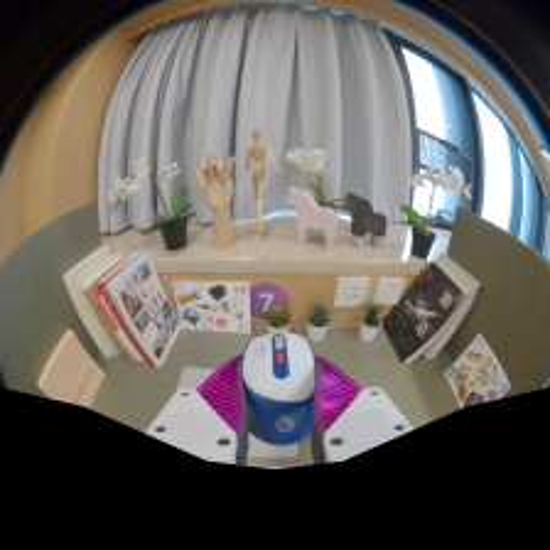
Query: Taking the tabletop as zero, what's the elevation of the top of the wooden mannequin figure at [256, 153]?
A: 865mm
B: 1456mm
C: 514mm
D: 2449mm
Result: C
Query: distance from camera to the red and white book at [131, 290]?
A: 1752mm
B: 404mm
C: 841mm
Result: B
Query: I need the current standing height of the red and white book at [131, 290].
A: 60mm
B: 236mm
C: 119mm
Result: B
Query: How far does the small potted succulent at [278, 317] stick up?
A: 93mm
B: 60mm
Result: A
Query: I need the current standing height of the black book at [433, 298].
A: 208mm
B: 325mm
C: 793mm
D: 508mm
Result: A
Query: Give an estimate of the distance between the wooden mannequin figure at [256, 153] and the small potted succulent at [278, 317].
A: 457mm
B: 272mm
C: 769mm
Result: A
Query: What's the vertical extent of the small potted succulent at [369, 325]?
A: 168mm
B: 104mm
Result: B
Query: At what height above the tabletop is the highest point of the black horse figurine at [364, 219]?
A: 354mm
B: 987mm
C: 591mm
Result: A
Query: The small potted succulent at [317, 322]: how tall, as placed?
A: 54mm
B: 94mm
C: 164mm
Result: B
